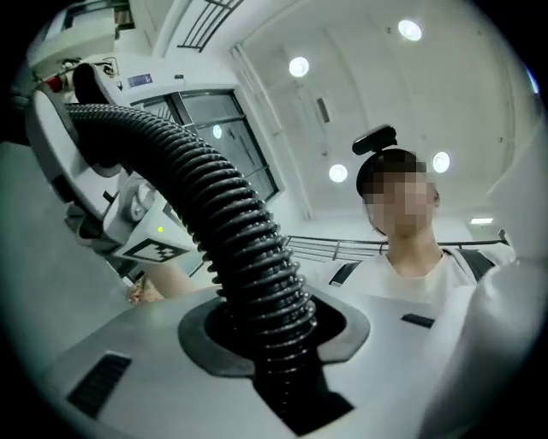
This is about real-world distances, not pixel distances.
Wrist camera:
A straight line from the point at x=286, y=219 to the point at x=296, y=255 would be 1.25 meters long.
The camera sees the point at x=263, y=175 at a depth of 3.99 meters.
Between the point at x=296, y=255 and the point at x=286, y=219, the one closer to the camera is the point at x=296, y=255.
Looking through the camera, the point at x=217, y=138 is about 2.83 meters away.
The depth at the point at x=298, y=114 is 3.20 meters.
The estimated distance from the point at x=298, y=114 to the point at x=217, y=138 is 2.39 meters.
